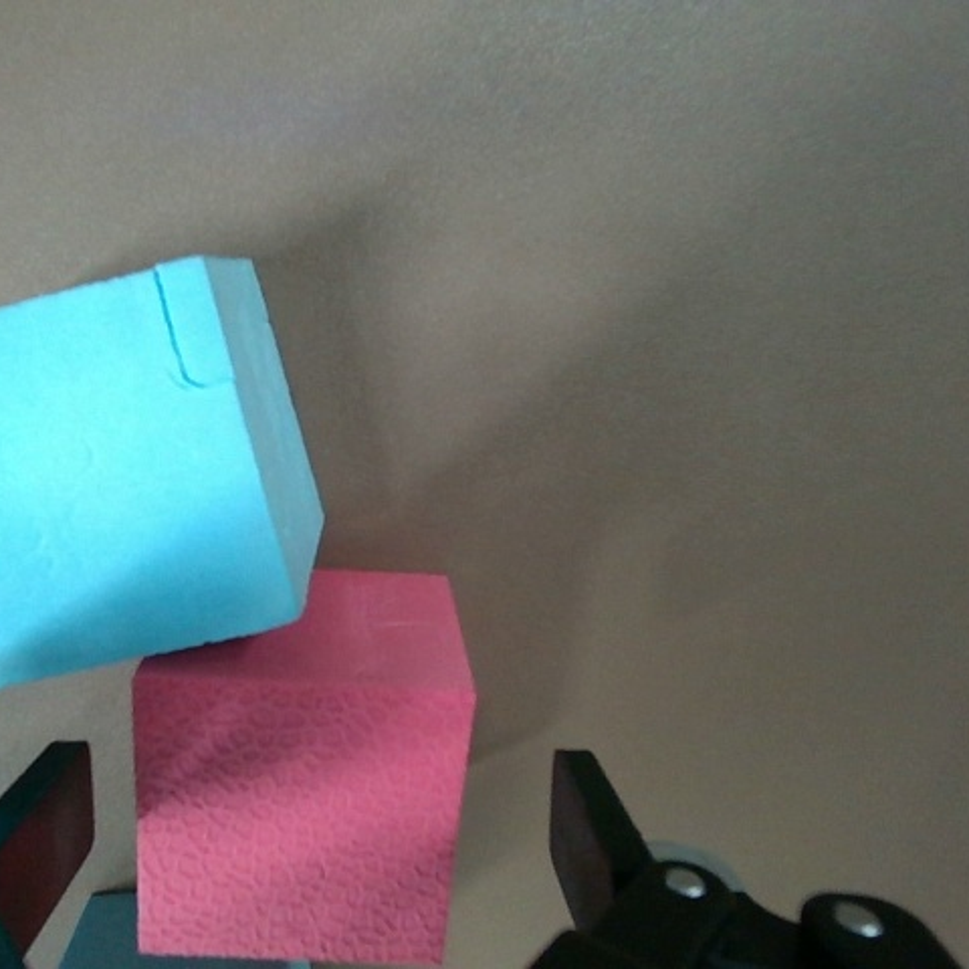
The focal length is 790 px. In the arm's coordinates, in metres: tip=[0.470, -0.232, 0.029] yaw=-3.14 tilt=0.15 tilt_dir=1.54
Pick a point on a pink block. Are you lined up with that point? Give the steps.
Pink block: at (301, 770)
Spot straight below the gripper: (322, 789)
Error right in the image ≈ -0.002 m
Error up in the image ≈ 0.019 m
Image right, in the arm's axes = (cos(yaw), sin(yaw)) = (cos(-3.14), sin(-3.14)) = (-1.000, -0.002)
Image up, in the arm's axes = (-sin(yaw), cos(yaw)) = (0.002, -1.000)
Move = error right · image right + error up · image up = -0.002 · (-1.000, -0.002) + 0.019 · (0.002, -1.000) = (0.002, -0.019) m
New position = tip + move = (0.470, -0.232) + (0.002, -0.019) = (0.472, -0.251) m
Distance to move = √(0.002² + (-0.019)²) = 0.019 m
Lined up (within 0.02 m)? 0.019 < 0.02, so yes
